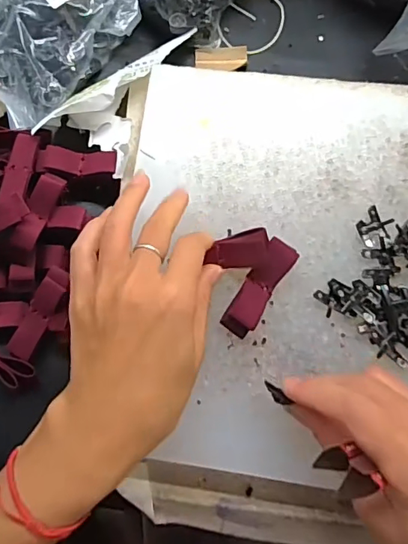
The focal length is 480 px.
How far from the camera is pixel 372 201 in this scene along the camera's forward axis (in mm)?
338

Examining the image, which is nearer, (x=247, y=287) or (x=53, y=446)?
(x=53, y=446)

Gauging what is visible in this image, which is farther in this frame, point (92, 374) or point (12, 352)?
point (12, 352)

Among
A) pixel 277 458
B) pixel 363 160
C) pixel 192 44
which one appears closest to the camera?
pixel 277 458

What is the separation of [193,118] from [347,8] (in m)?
0.204

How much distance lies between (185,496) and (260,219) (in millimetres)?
173

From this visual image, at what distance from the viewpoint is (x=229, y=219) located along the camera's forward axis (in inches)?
12.77

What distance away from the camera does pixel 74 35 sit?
34.3cm

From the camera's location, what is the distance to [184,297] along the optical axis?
0.829 feet

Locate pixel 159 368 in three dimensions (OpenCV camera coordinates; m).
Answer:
(-0.024, 0.044, 0.251)

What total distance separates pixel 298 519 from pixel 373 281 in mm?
147

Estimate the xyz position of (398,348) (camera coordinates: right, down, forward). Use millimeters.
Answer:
(115, 40, 322)

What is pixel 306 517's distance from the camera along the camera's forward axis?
327mm

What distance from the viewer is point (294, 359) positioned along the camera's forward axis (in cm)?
31.8

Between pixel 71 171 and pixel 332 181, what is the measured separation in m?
0.187

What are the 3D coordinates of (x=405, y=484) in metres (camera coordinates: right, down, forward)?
(0.084, 0.086, 0.242)

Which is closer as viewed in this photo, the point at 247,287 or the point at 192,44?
the point at 247,287

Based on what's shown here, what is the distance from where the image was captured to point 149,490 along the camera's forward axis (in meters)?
0.317

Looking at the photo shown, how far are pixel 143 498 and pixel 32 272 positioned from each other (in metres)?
0.154

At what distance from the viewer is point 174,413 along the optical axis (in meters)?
0.260

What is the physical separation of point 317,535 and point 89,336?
18.4 cm

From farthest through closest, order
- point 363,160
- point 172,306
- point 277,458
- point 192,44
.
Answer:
1. point 192,44
2. point 363,160
3. point 277,458
4. point 172,306

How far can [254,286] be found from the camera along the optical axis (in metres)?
0.311
